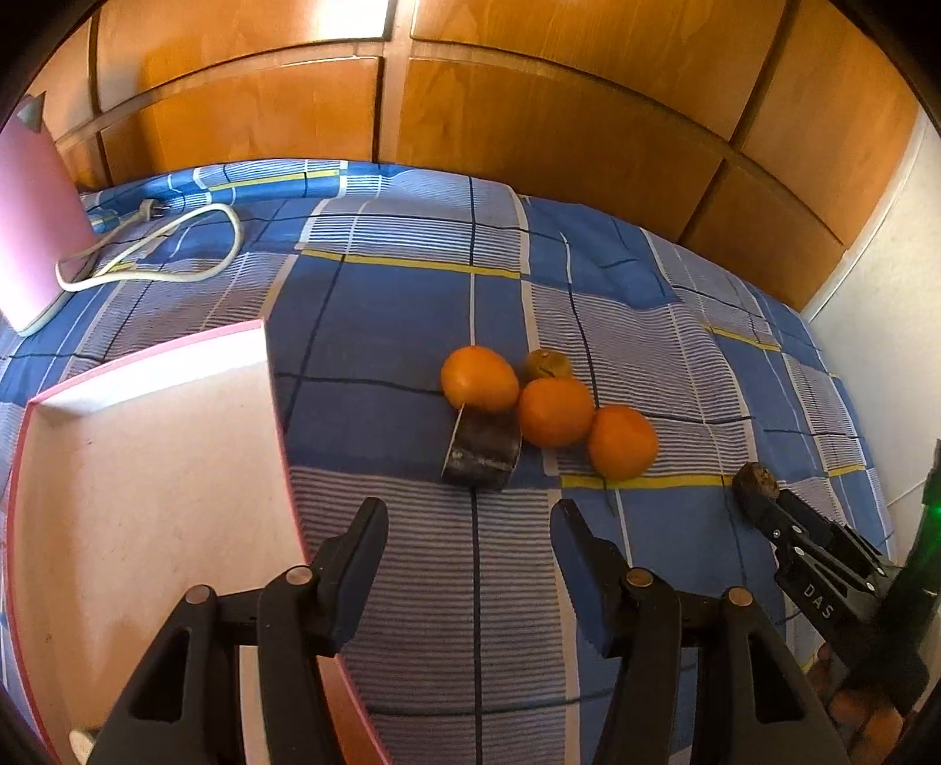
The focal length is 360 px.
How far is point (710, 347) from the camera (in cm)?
24.2
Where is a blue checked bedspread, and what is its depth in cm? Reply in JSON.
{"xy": [589, 306], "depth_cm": 25.7}
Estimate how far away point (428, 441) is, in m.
0.17
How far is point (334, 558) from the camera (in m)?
0.08
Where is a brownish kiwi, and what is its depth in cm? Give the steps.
Pixel: (547, 365)
Endpoints: (523, 367), (569, 360)
Span in the image = √((569 − 523)² + (367 − 360)²) = 47 px
Physical span ≈ 2.6 cm
Depth = focal length × physical span ÷ span in the image = 360 × 2.6 ÷ 47 = 19.9 cm
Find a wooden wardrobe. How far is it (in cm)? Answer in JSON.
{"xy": [530, 118], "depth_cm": 26.8}
